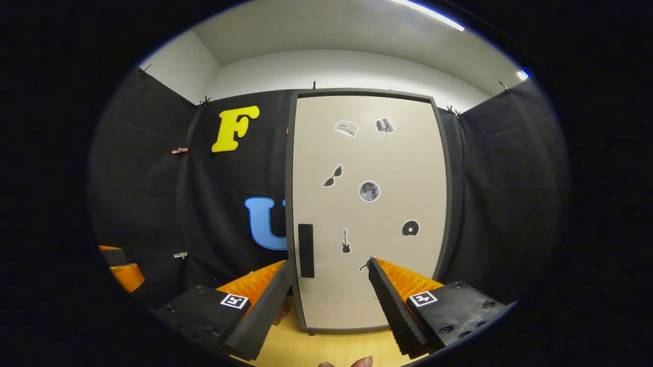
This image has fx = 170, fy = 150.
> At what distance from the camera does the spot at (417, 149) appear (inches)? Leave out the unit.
12.9
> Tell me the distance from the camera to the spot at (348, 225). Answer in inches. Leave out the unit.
13.0
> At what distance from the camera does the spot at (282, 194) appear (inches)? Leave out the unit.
29.1
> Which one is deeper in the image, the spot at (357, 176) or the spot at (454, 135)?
spot at (454, 135)
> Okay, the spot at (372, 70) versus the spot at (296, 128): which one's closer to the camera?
spot at (296, 128)
